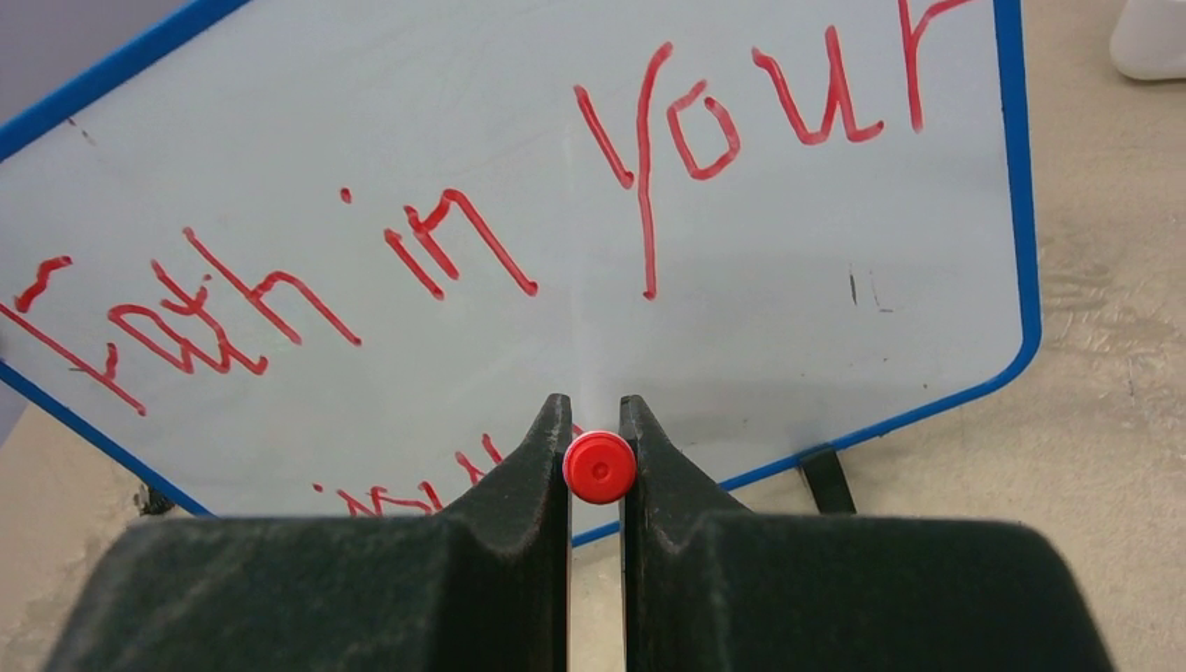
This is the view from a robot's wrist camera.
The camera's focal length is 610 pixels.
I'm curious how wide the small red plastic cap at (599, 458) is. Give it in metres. 0.011
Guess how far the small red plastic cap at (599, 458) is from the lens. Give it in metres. 0.093
